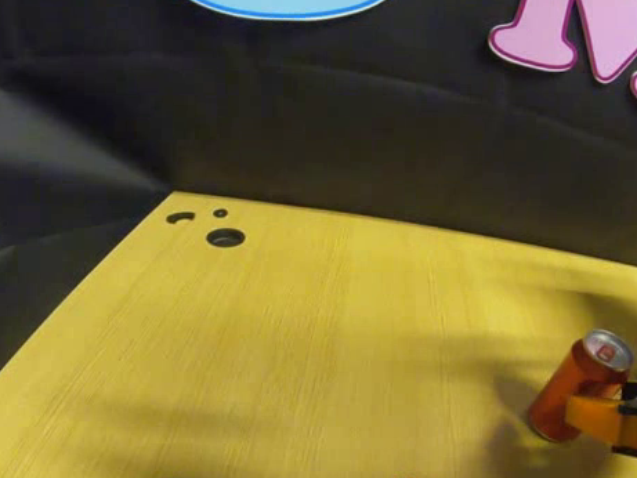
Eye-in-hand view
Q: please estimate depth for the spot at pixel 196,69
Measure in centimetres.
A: ~52.5 centimetres.
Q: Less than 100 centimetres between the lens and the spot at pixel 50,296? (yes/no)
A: Yes.
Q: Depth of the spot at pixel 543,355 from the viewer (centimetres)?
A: ~45.1 centimetres.
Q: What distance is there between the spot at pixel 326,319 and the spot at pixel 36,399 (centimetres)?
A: ~31.2 centimetres.
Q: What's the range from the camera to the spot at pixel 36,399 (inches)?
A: ~12.3 inches.
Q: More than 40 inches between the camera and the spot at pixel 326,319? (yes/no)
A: No.
